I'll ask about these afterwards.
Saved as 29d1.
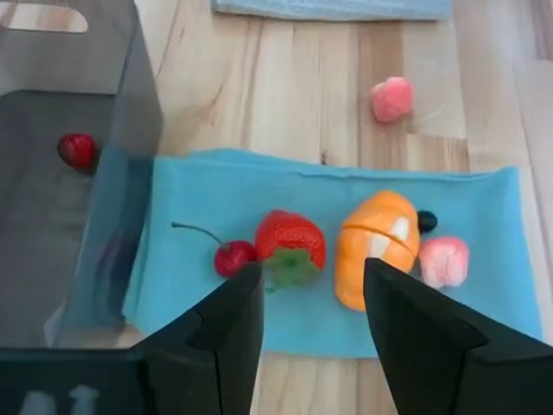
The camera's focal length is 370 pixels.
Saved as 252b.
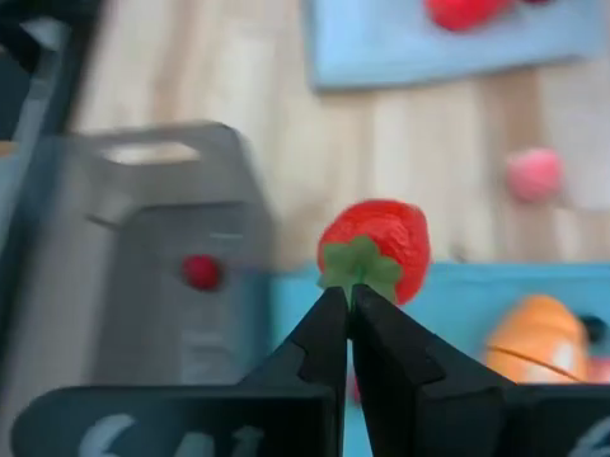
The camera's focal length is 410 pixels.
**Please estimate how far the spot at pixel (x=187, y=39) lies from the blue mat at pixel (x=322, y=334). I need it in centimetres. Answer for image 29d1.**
The spot at pixel (x=187, y=39) and the blue mat at pixel (x=322, y=334) sit about 23.9 centimetres from each other.

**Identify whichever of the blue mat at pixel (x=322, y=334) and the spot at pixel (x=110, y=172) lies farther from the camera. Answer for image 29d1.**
Checking the blue mat at pixel (x=322, y=334) against the spot at pixel (x=110, y=172), the farther from the camera turns out to be the blue mat at pixel (x=322, y=334).

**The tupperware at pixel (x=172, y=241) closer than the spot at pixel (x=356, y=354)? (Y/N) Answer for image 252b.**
N

